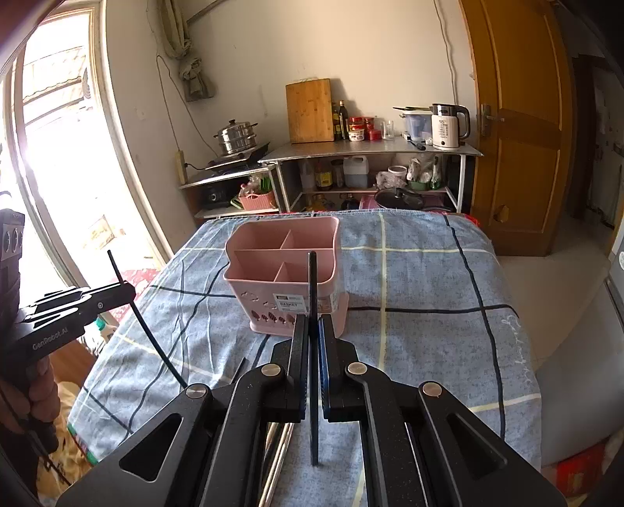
### Is the cutting board at pixel (x=310, y=111) nearer the camera than the kettle at pixel (x=447, y=127) is? True or false?
false

### Find which of the point at (x=179, y=229) and the metal shelf at pixel (x=371, y=150) lies farther from the camera.
point at (x=179, y=229)

### distance from camera to the point at (x=303, y=210)? Give it in metres. Digits only.
1.61

### What is the Euclidean distance between the kettle at pixel (x=447, y=127) and the metal shelf at pixel (x=371, y=150)? Give it in metres. Digits only.
0.41

### Let me know the depth of the pink four-compartment basket at pixel (x=250, y=291). Give it in metres. Digits only.
0.30

### how about the steamer pot at pixel (x=236, y=137), is it farther than 1.9 meters from the camera
True or false?
false

### Find the distance between the point at (x=253, y=103) and the camera. Give it in metres. Digits only.
1.43

